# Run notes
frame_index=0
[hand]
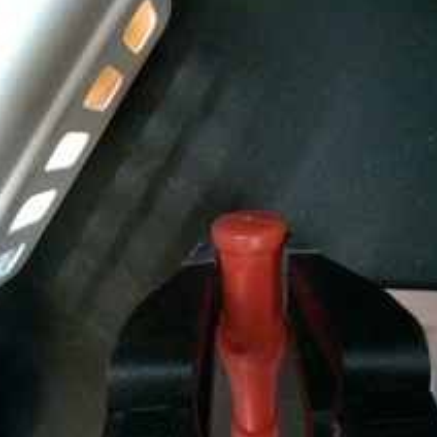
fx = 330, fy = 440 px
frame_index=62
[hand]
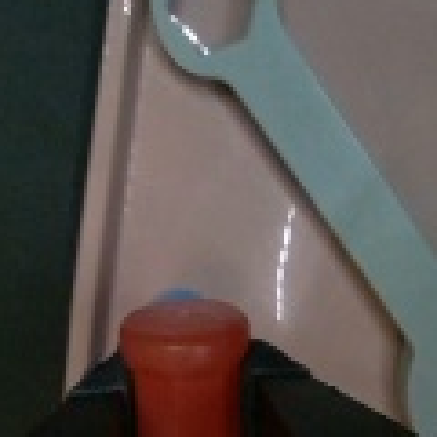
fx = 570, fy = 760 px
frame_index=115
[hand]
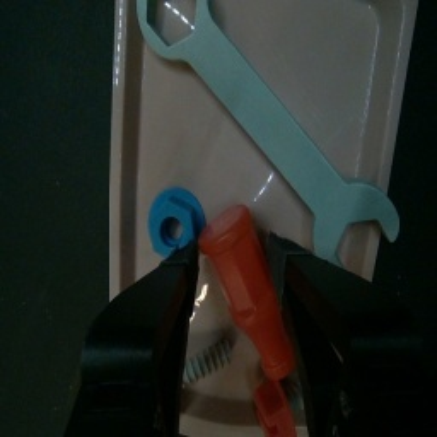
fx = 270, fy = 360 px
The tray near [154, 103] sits 11.6 centimeters from the camera.
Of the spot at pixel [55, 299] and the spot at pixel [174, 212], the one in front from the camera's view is the spot at pixel [174, 212].
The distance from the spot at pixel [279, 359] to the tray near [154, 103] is 10.0 centimeters.
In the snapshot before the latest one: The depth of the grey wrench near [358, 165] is 15.1 centimeters.
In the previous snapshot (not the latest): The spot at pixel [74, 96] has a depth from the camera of 14.7 centimeters.
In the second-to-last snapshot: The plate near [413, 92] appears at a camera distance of 16.2 centimeters.
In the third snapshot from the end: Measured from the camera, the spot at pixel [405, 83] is 15.9 centimeters away.
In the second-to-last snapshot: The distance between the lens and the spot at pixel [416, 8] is 16.0 centimeters.
